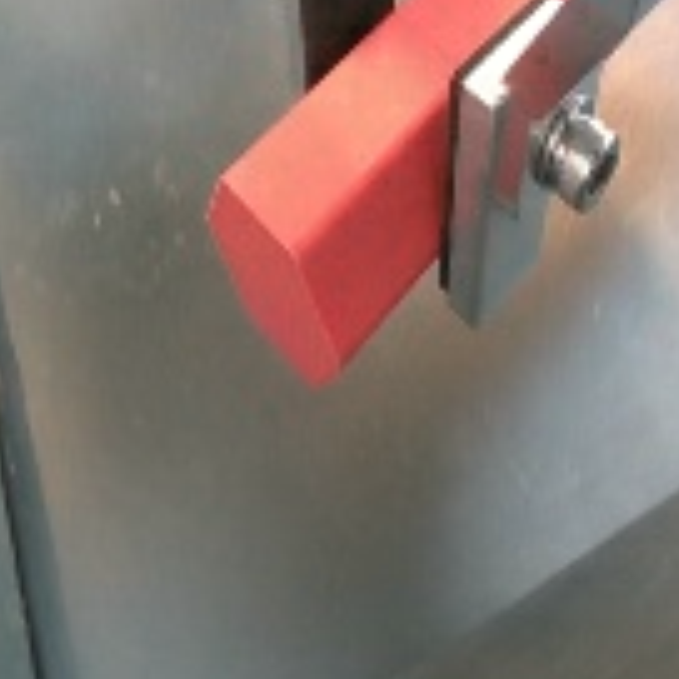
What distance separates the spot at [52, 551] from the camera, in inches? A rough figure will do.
7
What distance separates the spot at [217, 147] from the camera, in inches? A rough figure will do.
9
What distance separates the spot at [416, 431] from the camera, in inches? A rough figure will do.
7
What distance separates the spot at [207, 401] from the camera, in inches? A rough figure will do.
8
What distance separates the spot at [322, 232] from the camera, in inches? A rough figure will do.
4
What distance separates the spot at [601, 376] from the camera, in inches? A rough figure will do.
7
